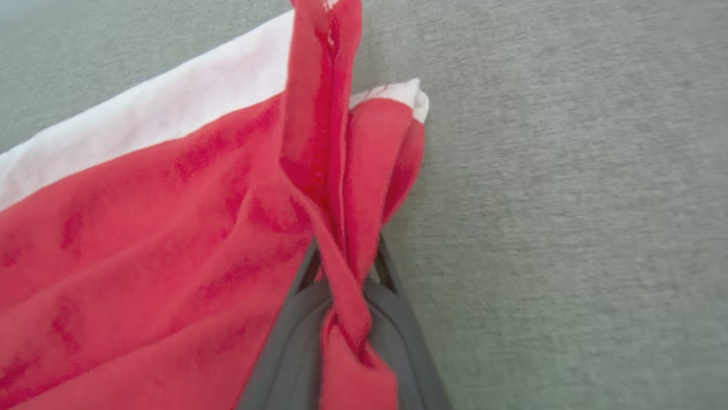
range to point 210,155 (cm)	17.7
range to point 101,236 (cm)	17.4
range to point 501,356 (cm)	12.2
